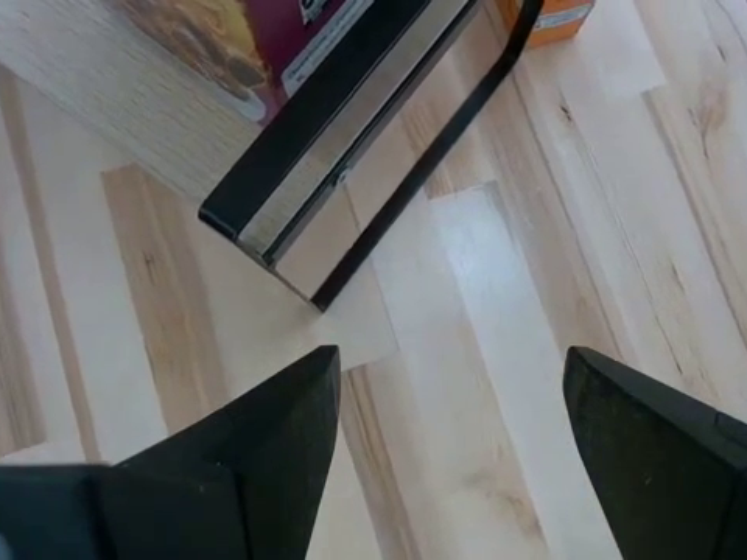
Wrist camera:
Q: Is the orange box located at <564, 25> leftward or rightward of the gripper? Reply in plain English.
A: The orange box located at <564, 25> lies to the gripper's right.
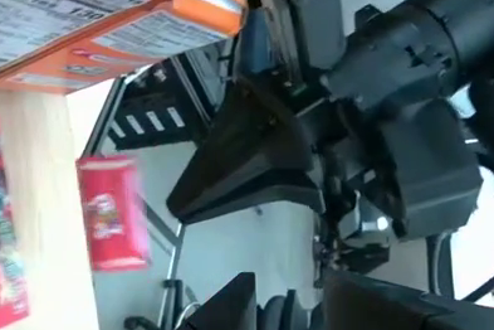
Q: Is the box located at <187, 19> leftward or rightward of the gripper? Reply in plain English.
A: The box located at <187, 19> lies to the gripper's left.
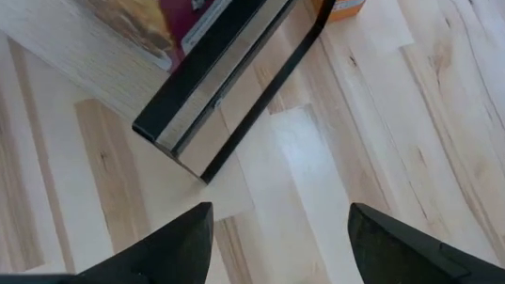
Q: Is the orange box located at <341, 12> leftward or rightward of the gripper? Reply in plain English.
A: The orange box lies to the gripper's right.
